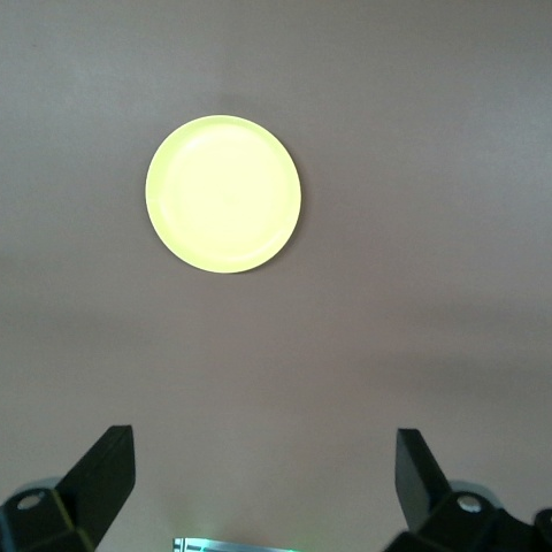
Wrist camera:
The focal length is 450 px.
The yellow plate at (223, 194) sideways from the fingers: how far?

Looks like 7.7 centimeters to the left.

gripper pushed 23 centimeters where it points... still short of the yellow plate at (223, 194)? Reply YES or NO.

YES.

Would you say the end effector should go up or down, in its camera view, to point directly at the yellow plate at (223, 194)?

Camera frame says up.

